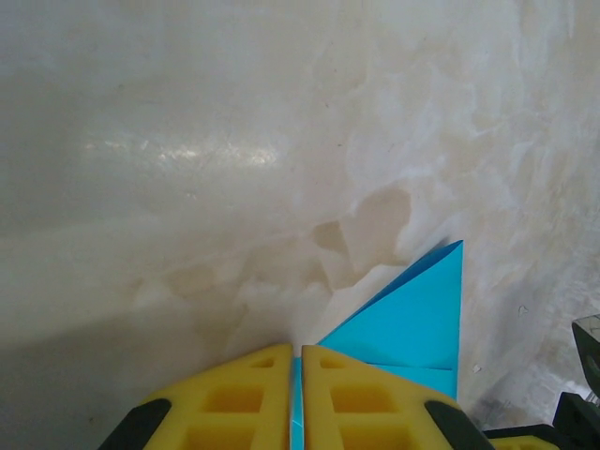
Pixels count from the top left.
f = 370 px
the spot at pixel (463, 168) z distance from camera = 13 cm.
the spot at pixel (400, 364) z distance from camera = 13 cm.
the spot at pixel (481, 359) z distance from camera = 19 cm.
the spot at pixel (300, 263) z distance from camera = 9 cm.
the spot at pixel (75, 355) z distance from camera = 6 cm.
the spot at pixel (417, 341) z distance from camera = 13 cm.
